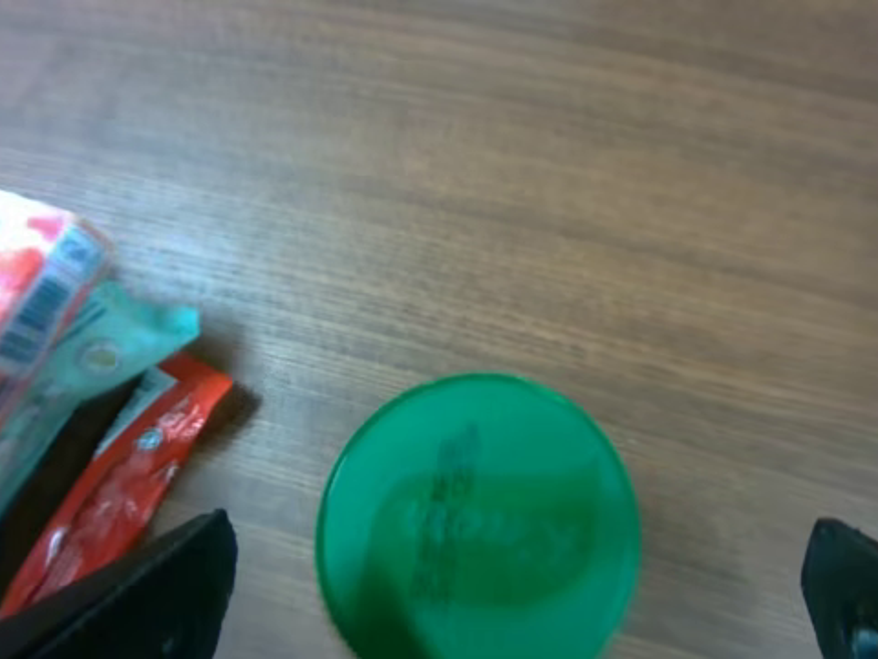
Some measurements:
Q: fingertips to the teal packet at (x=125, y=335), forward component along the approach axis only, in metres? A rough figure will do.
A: 0.10 metres
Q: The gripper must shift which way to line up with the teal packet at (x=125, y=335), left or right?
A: left
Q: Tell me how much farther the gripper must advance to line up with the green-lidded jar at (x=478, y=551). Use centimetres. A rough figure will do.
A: 2 centimetres
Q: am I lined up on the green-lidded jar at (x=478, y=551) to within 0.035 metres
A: yes
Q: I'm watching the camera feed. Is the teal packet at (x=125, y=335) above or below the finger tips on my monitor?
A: above
